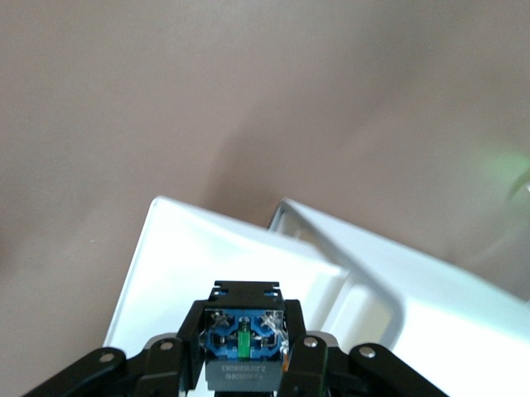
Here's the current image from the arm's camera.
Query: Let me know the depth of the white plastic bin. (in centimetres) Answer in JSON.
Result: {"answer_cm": 23.8}
